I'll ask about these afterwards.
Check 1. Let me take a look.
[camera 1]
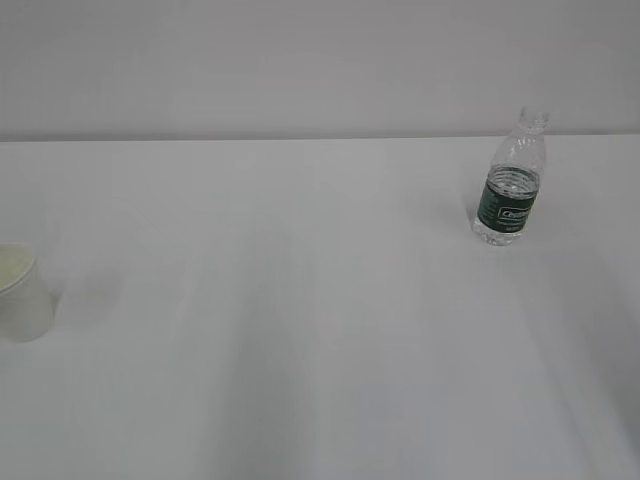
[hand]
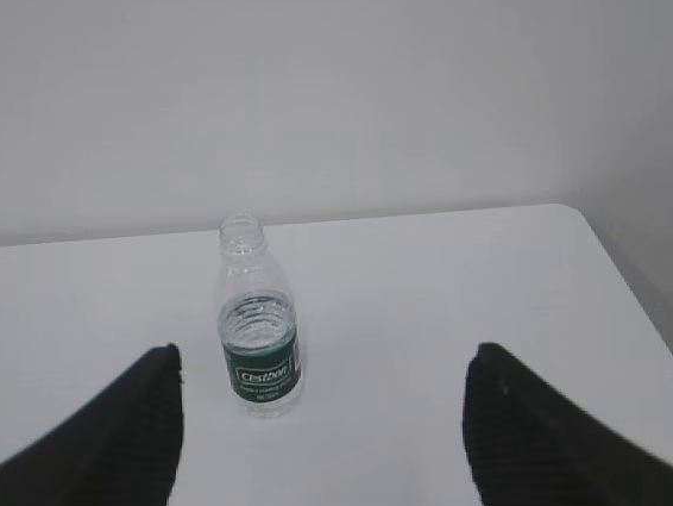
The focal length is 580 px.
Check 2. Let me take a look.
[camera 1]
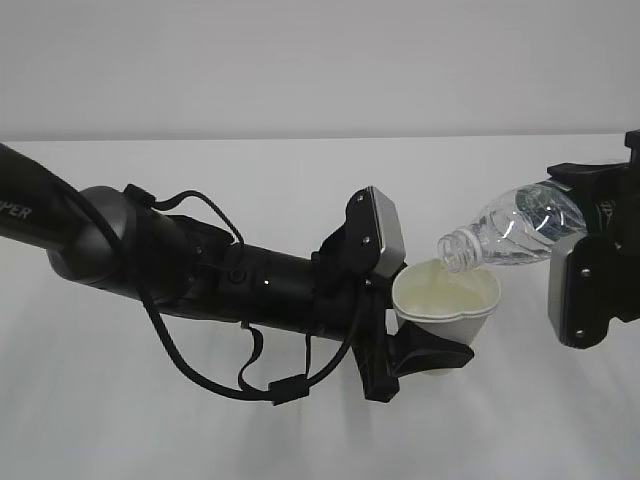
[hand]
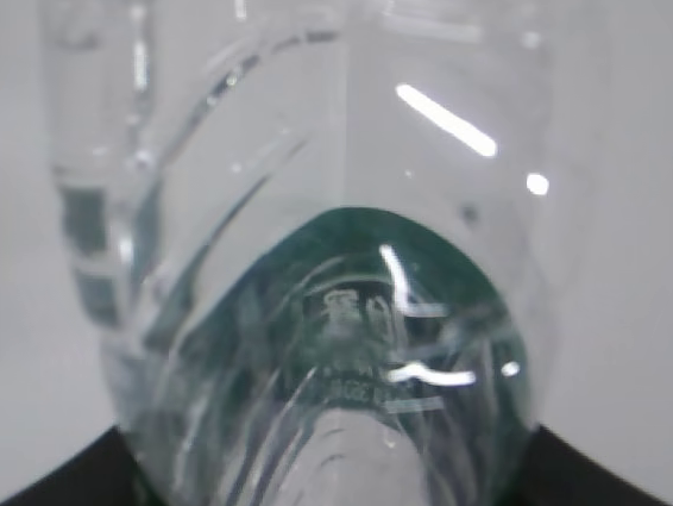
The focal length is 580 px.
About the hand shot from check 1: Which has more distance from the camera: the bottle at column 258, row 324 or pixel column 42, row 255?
pixel column 42, row 255
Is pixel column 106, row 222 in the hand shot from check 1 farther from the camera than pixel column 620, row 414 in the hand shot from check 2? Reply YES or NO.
YES
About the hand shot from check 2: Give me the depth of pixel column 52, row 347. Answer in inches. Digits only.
11.3
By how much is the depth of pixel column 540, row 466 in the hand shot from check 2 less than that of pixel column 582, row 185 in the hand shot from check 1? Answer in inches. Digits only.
24.7
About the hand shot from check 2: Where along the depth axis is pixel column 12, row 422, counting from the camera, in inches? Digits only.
10.5
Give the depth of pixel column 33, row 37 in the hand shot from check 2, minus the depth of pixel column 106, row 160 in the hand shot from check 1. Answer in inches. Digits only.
-15.3
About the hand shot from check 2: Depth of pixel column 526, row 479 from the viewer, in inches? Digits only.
2.9
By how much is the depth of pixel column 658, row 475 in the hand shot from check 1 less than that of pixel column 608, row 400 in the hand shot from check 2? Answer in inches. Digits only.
9.5
